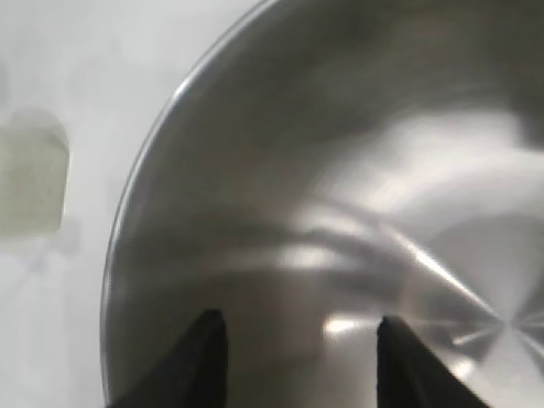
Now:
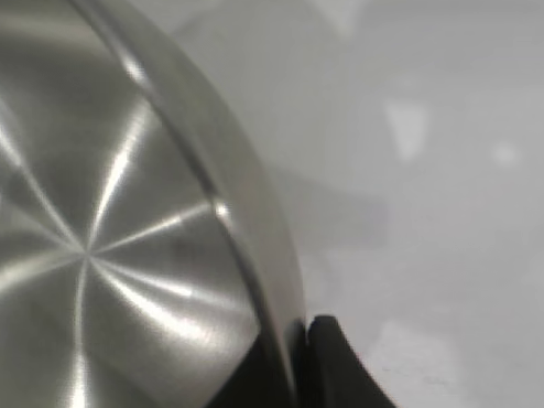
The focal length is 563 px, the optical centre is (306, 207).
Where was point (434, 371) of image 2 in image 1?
out of view
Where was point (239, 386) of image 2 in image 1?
on the gripper
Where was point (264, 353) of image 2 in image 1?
on the gripper
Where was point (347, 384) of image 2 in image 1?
on the gripper
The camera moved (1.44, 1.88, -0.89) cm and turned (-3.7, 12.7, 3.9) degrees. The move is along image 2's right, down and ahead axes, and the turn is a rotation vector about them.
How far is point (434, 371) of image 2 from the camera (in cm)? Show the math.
In image 1: out of view, so can't triangulate
Depth ≈ 25.7 cm
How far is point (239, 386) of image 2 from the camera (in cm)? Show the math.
In image 1: it moves with the camera, so can't triangulate
Depth ≈ 8.9 cm
